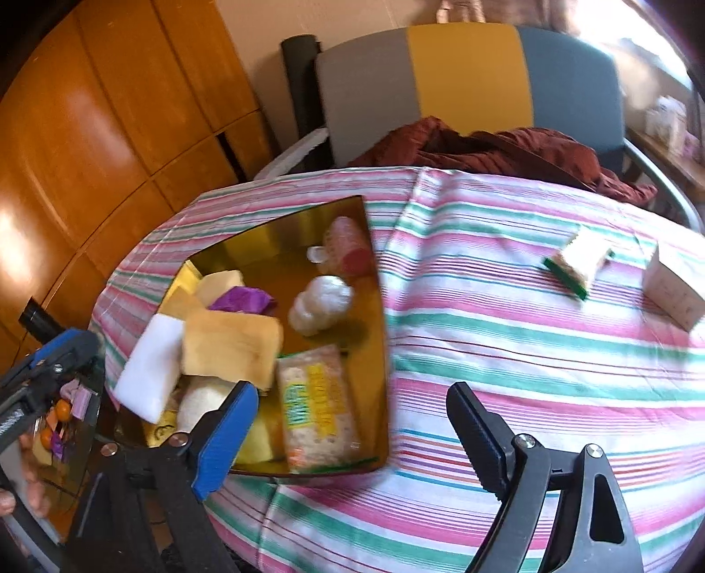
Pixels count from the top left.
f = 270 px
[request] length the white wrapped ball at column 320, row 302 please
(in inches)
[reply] Estimated 2.4 in.
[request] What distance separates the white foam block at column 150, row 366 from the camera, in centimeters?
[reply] Somewhere near 18.2 cm.
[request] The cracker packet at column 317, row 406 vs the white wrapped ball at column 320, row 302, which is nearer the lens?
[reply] The cracker packet is closest.
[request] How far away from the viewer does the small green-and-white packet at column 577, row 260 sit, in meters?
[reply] Depth: 0.196 m.
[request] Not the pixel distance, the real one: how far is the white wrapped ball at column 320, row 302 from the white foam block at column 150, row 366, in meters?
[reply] Looks like 0.161 m.
